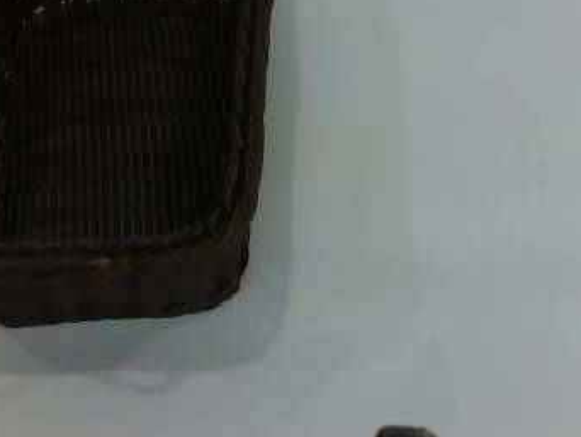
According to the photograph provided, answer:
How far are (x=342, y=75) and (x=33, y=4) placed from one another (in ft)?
0.678

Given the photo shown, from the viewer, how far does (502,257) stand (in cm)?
53.8

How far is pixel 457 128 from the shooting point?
588mm

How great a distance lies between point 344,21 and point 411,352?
0.754ft

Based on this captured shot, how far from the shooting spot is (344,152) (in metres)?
0.583

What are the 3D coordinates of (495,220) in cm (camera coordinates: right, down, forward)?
(10.9, 0.1, 55.2)

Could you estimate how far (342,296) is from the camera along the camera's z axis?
1.741ft

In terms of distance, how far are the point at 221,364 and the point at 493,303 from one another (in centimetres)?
14.1

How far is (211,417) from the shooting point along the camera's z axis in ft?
1.633

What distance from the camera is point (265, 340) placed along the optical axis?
519 millimetres

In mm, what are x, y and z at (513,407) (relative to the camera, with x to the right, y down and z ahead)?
(106, 90, 493)

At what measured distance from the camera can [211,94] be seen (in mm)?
616

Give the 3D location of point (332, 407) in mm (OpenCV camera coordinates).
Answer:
(20, 91, 498)

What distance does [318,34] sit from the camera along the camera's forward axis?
2.081ft

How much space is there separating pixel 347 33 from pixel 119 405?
26.9cm

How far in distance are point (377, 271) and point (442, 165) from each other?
0.077 metres

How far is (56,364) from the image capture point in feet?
1.702

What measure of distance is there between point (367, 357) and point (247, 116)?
13.3 centimetres
